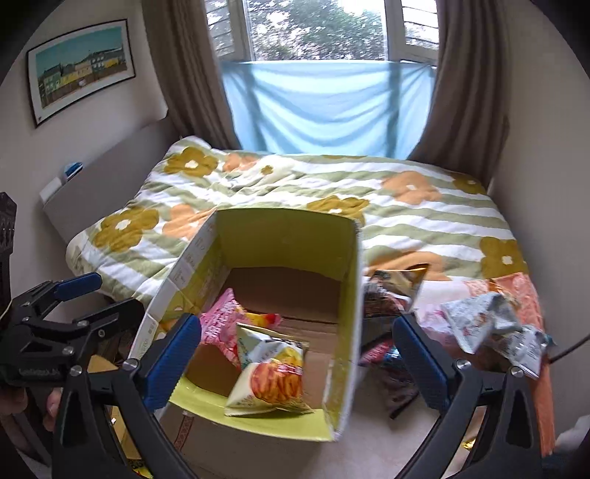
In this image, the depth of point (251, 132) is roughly 144 cm.
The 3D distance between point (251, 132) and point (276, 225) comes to 136 cm.
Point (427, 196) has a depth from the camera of 87 cm.
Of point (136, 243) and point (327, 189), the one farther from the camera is point (327, 189).
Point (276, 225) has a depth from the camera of 39 cm.
